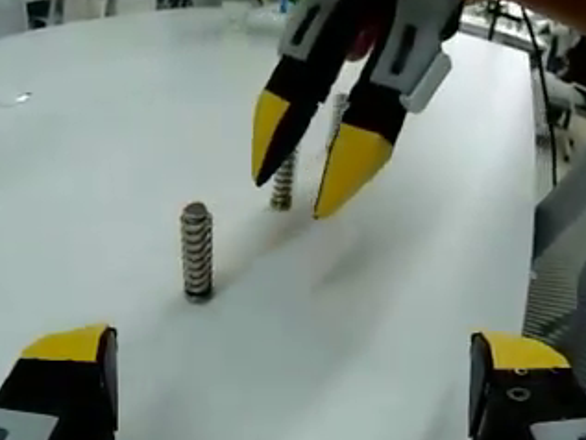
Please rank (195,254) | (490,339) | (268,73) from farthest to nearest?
(268,73), (195,254), (490,339)

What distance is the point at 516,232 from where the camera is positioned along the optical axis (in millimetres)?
290

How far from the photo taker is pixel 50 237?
22.6cm

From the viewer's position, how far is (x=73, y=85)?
46.2 centimetres

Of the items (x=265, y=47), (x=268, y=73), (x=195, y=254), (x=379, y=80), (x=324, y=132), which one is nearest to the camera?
(x=379, y=80)

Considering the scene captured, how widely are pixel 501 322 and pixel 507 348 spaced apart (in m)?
0.13

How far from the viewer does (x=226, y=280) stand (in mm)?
223

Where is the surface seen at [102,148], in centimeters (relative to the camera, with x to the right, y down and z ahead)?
(-17.9, -6.1, 33.0)

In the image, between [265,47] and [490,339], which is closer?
[490,339]

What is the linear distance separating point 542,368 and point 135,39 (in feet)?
2.91

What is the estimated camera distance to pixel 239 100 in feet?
1.54

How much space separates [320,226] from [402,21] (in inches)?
6.00

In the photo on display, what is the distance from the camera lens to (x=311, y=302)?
0.711 feet

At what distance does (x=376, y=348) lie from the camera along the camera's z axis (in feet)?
0.64

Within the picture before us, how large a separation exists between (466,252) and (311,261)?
11.5 cm

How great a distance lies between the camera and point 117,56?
609 mm

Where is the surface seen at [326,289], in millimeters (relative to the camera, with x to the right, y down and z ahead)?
(19, 41, 226)

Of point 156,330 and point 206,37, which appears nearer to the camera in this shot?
point 156,330

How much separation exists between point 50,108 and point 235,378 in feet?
1.32

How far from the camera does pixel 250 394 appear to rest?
16.6cm

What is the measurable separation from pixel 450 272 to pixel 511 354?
158 millimetres

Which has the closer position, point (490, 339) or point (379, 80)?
point (490, 339)

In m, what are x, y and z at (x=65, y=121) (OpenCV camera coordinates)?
(-0.253, -0.099, 0.369)
